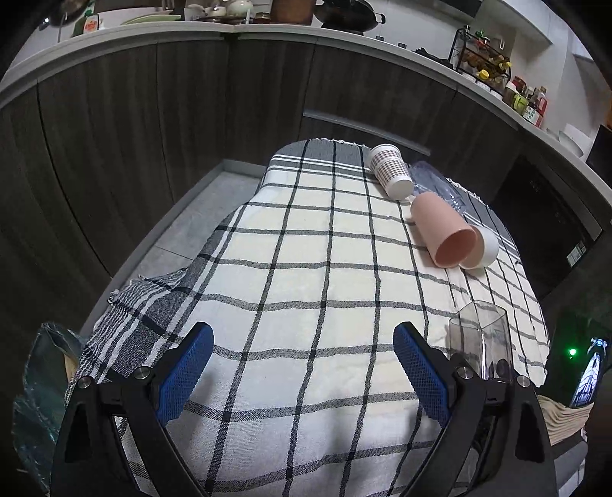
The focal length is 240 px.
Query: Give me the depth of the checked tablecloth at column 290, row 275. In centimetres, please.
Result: About 24.7 cm.
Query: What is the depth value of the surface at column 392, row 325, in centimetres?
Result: About 22.6 cm.
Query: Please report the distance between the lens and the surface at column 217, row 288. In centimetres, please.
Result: About 21.6 cm.
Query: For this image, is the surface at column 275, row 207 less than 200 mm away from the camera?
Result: No.
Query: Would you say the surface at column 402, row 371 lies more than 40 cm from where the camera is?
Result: No.
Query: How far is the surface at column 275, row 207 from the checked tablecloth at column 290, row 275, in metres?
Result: About 0.118 m.
